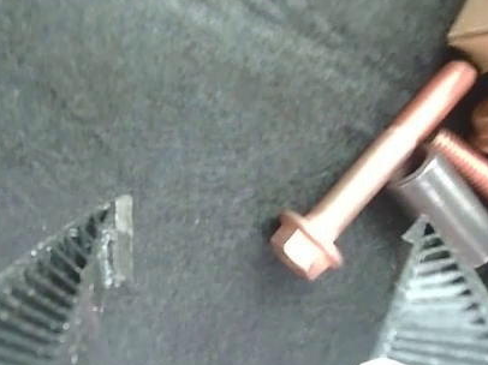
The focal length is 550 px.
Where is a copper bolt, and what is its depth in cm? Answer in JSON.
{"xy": [378, 168], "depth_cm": 13.9}
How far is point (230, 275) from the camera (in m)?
0.144
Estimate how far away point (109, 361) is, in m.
0.138
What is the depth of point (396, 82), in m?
0.150
